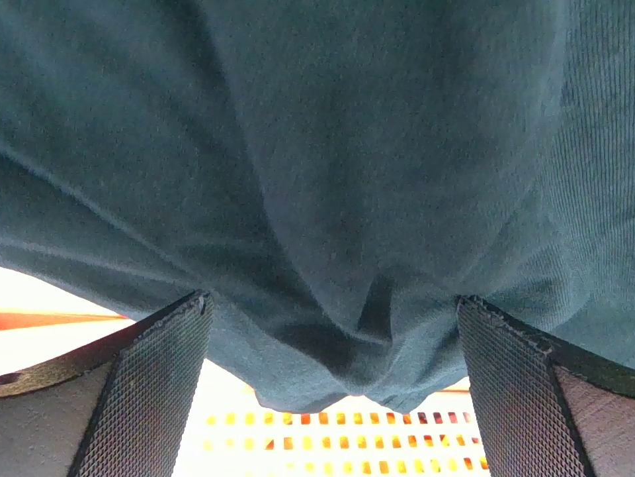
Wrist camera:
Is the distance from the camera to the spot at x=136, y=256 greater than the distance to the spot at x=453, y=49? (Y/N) Y.
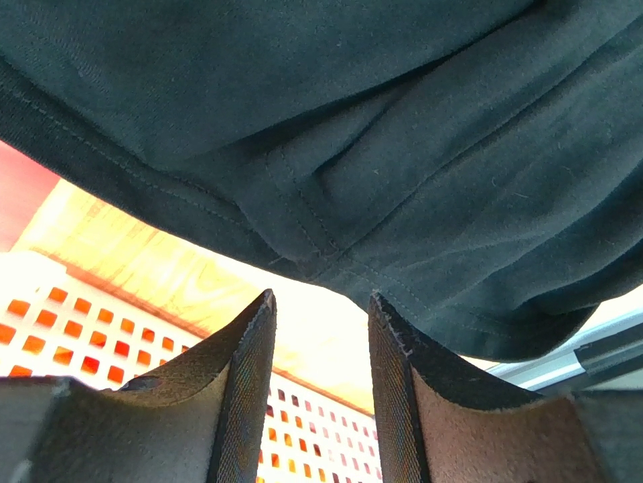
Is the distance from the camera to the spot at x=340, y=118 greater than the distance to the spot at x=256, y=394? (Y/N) Y.
